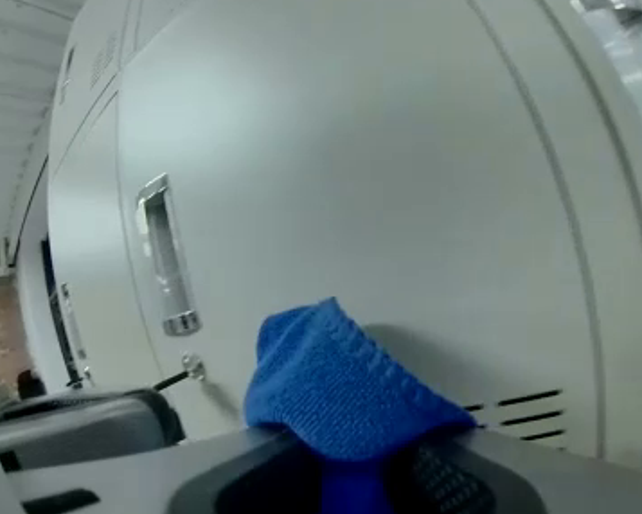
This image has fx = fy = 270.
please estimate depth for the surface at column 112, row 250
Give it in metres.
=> 0.23 metres.
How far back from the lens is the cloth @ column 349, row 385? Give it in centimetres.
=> 8 centimetres.
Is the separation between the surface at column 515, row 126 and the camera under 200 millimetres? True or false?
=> True.
